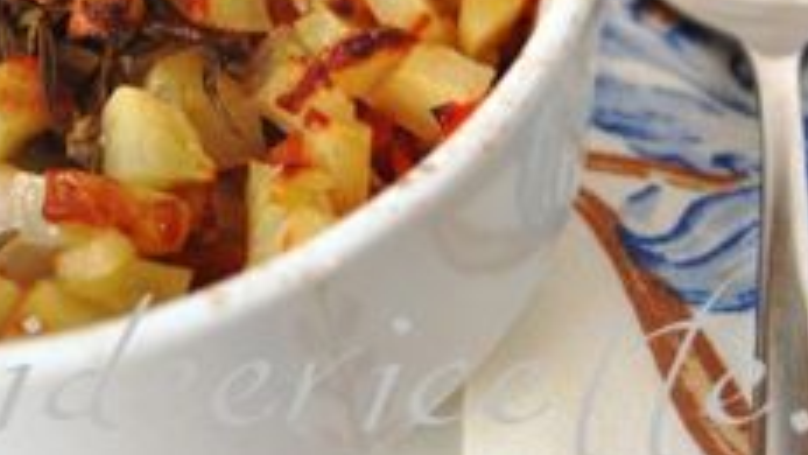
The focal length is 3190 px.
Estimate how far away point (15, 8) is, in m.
0.46
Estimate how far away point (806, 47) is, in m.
0.51
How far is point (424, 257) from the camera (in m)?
0.41
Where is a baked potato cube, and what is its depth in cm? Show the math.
Location: (431, 89)
Edge pixels: (376, 106), (491, 68)
Size in the image = √((491 − 376)² + (106 − 68)²) = 121 px
Real size ≈ 1.7 cm
Distance = focal length × real size ÷ size in the image = 3190 × 1.7 ÷ 121 = 44.8 cm
